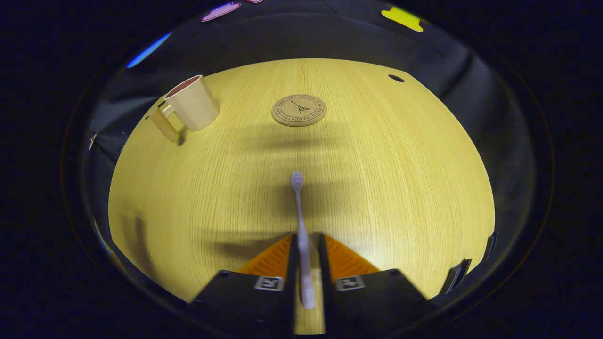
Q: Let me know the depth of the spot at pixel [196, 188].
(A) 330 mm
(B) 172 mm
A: B
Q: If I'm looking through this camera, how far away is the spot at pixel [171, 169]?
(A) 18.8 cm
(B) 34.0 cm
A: A
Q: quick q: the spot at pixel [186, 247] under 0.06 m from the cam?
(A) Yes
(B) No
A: B
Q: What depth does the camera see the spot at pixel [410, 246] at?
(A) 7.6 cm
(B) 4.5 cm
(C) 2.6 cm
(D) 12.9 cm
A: D
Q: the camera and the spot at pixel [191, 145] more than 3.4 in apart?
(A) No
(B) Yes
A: B
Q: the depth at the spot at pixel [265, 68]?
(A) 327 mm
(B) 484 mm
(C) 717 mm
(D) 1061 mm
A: A
